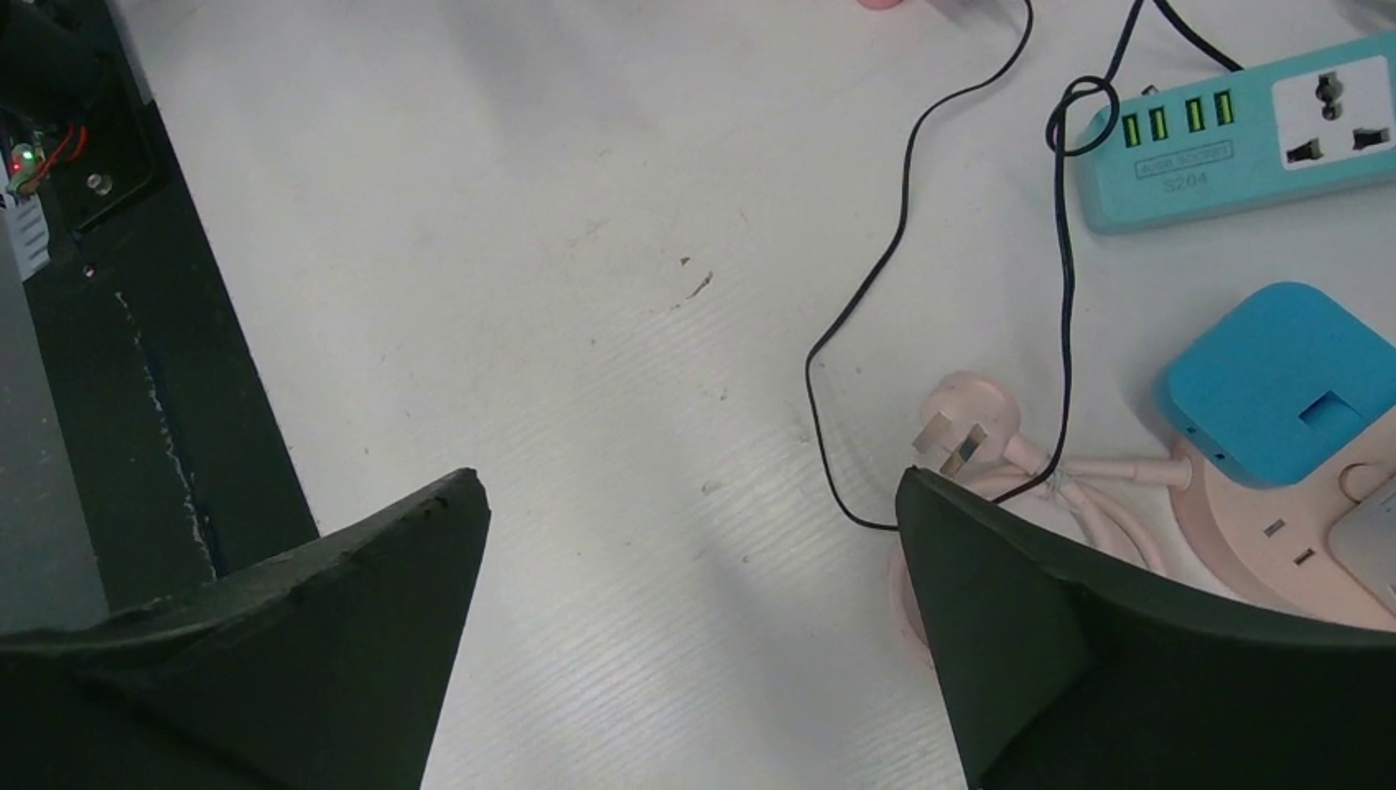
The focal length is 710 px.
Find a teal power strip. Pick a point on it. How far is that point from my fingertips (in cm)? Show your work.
Where the fingertips would meet: pixel (693, 486), depth ≈ 14.9 cm
Teal power strip: pixel (1266, 135), depth ≈ 26.5 cm
Ahead = object depth - fingertip depth = 26.5 - 14.9 = 11.6 cm
Right of the fingertips ≈ 21.5 cm
Down from the fingertips ≈ -11.8 cm
Total distance = sqrt(ahead^2 + right^2 + down^2) = sqrt(11.6^2 + 21.5^2 + (-11.8)^2) = 27.1 cm
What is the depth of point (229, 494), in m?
0.380
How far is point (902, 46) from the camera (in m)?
0.351
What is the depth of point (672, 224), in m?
0.357
